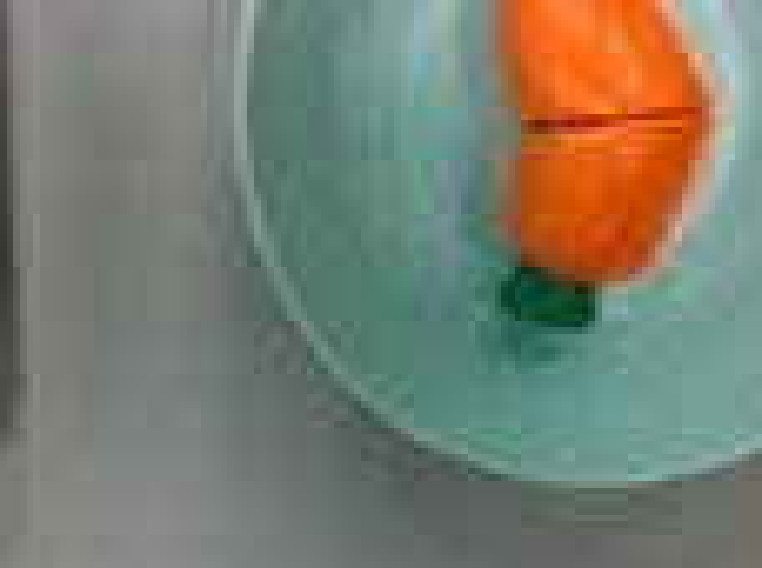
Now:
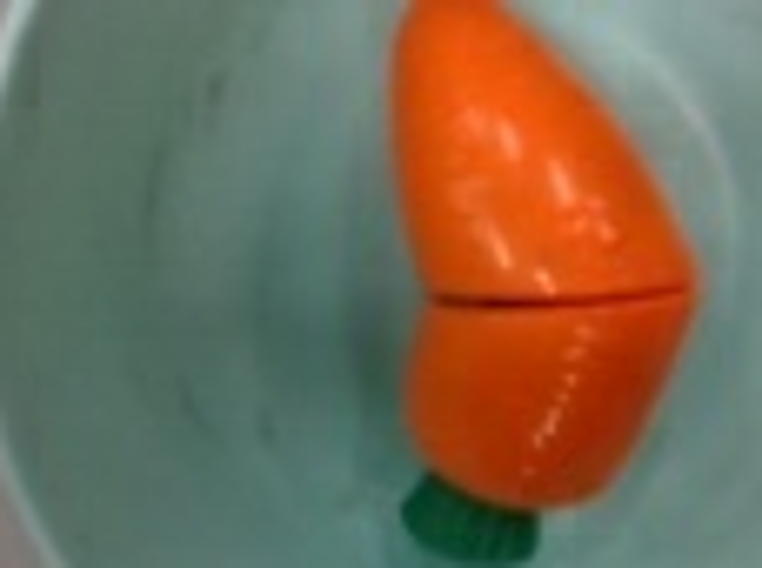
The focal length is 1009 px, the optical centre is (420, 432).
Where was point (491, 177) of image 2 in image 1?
[567, 33]
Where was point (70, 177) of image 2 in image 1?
[288, 39]
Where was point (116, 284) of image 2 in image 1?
[307, 121]
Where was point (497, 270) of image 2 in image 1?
[572, 100]
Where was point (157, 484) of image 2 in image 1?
[335, 263]
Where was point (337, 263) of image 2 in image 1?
[449, 115]
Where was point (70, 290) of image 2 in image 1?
[285, 119]
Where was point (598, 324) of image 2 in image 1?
[641, 134]
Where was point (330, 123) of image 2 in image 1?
[446, 9]
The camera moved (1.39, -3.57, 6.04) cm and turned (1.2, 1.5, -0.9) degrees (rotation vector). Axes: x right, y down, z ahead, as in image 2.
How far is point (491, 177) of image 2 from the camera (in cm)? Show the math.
In image 1: (567, 33)
Lens distortion: small
With the camera's turn undone = (567, 33) rotated by (-1.2, -1.5, 0.9) degrees = (545, 61)
Disparity in y = 61 − 177 = -116 px
Pixels from centre = 61 − 432 = -371 px
Depth = (focal length × move down − pixels from centre × move ahead) / disparity = (1009 × (-3.57) − (-371) × 6.04) / (-116) = (-3602.13 − (-2240.84)) / (-116) = -1361.29 / (-116) = 11.7 cm
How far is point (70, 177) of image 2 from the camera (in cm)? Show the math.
In image 1: (288, 39)
Lens distortion: small
With the camera's turn undone = (288, 39) rotated by (-1.2, -1.5, 0.9) degrees = (268, 60)
Disparity in x = 268 − 70 = 198 px
Pixels from centre = 268 − 420 = -152 px
Depth = (focal length × move right − pixels from centre × move ahead) / disparity = (1009 × 1.39 − (-152) × 6.04) / 198 = (1402.51 − (-918.08)) / 198 = 2320.59 / 198 = 11.7 cm
